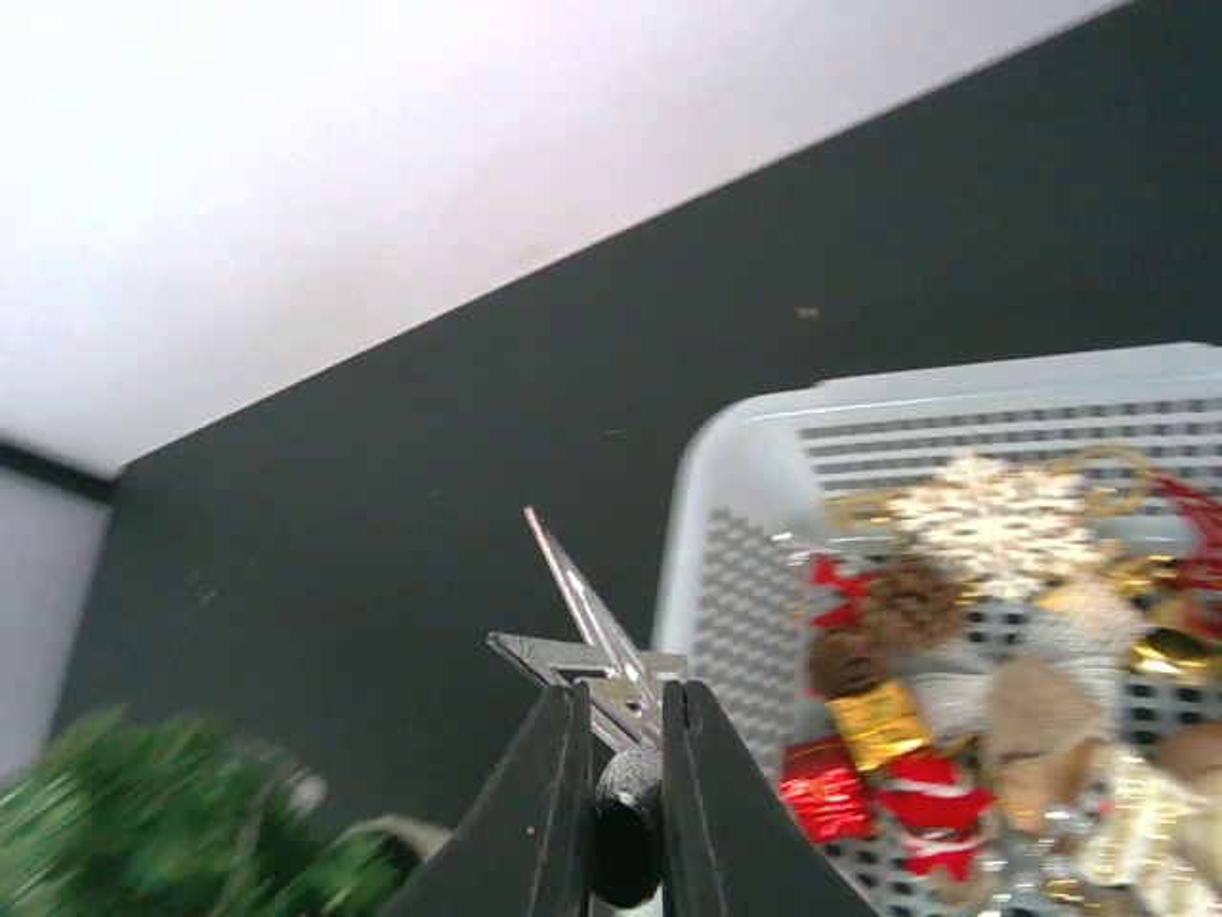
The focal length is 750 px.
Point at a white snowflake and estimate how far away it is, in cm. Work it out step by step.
Pixel: (999, 524)
Opposite edges: (932, 559), (1080, 483)
Size in pixels = sqrt((1080 - 932)^2 + (559 - 483)^2) = 166 px
Actual size ≈ 7.3 cm
Depth = focal length * actual size / size in pixels = 750 * 7.3 / 166 = 33.0 cm
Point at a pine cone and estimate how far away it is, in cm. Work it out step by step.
Pixel: (909, 606)
Opposite edges: (874, 581), (952, 639)
Size in pixels = sqrt((952 - 874)^2 + (639 - 581)^2) = 97 px
Actual size ≈ 4.3 cm
Depth = focal length * actual size / size in pixels = 750 * 4.3 / 97 = 33.2 cm
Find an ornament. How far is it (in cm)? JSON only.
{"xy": [821, 784], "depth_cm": 32.5}
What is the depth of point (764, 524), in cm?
37.7
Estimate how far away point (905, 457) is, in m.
0.343
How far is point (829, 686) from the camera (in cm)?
34.9
